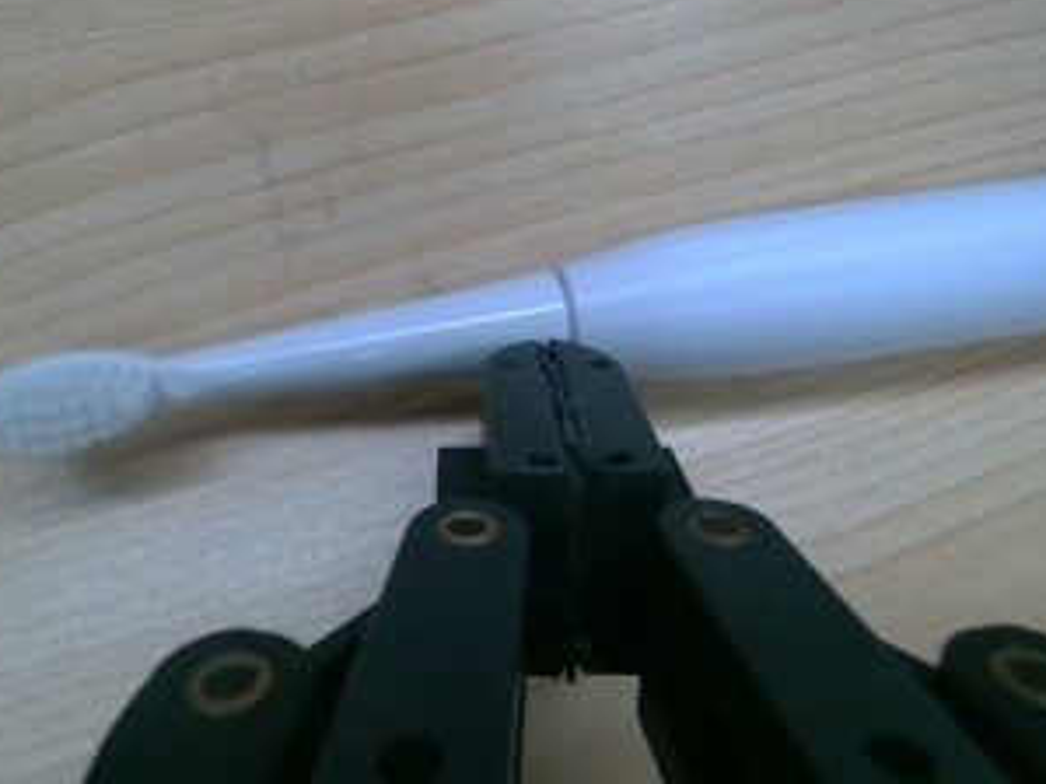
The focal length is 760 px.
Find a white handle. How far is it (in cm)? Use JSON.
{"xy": [991, 260], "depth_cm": 11.3}
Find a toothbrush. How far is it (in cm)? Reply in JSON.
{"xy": [911, 271], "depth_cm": 11.3}
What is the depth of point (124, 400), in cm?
10.6
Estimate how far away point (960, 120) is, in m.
0.148
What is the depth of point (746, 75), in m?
0.149
